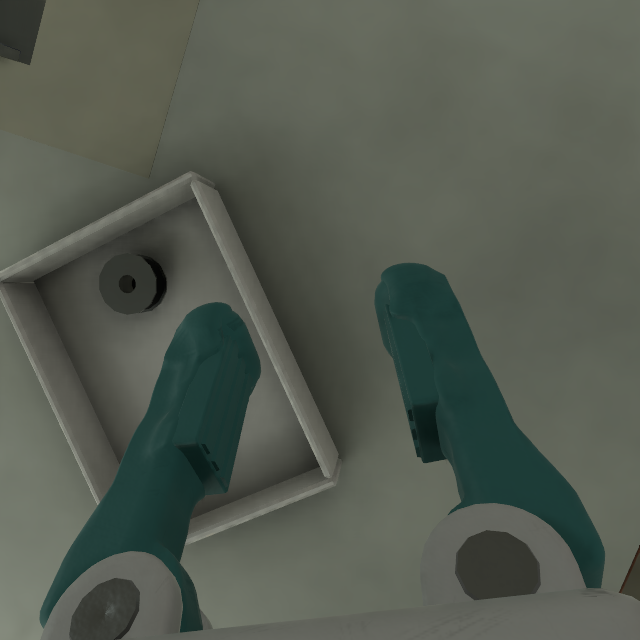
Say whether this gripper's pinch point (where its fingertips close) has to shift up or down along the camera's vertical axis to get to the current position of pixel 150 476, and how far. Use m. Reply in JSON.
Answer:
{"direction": "down", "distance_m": 0.025}

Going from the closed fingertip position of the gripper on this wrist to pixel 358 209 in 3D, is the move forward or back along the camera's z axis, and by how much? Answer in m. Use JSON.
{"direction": "forward", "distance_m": 0.053}

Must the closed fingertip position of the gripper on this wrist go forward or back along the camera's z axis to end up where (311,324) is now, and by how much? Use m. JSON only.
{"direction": "forward", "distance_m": 0.058}

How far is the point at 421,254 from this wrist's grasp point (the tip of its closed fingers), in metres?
0.066

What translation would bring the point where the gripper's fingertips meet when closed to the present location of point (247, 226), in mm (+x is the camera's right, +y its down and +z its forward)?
(-24, -34, 58)

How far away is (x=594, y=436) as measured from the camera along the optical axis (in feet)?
0.562

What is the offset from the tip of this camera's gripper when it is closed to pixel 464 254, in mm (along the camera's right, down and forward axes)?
(49, -23, 49)

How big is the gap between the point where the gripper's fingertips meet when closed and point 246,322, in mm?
63

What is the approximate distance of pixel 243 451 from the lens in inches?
7.29

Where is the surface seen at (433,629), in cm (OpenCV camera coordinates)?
(0.9, 2.6, 4.3)

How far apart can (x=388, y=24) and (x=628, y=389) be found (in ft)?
0.469

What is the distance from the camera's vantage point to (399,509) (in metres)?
0.182

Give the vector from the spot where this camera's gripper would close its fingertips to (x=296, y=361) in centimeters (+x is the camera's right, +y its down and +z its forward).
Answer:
(-0.7, 1.3, 6.0)

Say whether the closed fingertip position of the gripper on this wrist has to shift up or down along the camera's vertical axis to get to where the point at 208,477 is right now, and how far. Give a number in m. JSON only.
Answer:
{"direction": "down", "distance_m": 0.028}

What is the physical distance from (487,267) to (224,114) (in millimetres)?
104

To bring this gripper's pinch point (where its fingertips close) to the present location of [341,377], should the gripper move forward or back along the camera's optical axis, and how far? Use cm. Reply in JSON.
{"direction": "forward", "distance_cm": 5.8}

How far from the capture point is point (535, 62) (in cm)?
16.5

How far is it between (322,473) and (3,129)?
0.170m

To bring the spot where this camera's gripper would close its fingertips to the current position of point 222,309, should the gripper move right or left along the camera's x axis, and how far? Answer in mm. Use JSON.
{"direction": "left", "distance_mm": 21}

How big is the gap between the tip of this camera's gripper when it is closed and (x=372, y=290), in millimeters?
59
